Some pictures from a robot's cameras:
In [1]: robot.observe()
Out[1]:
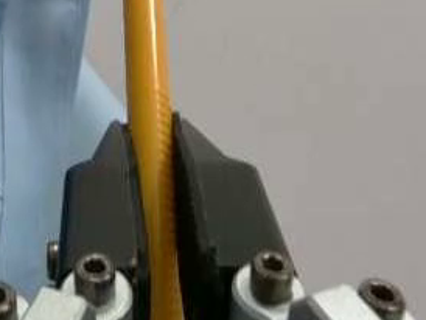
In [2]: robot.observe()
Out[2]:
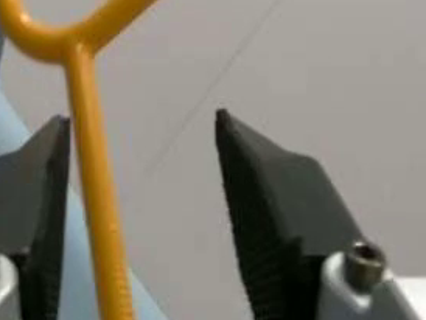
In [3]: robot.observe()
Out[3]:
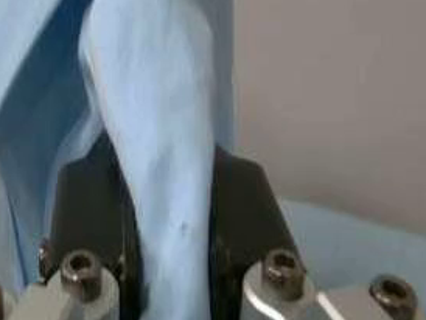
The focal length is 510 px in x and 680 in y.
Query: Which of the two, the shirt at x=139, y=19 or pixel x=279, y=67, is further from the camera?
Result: Pixel x=279, y=67.
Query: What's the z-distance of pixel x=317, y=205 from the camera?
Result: 75.1 cm.
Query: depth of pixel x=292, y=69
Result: 69.2 cm.
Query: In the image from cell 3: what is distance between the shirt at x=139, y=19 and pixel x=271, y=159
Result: 63.0 cm.
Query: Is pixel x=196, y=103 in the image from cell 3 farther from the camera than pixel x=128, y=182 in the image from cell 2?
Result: No.
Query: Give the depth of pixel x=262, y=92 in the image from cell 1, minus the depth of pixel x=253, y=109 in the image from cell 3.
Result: -12.6 cm.
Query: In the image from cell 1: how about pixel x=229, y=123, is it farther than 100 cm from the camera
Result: No.
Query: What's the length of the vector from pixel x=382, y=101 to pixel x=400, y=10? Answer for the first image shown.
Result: 8.6 cm.
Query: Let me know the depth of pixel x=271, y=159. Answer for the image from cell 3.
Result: 74.5 cm.
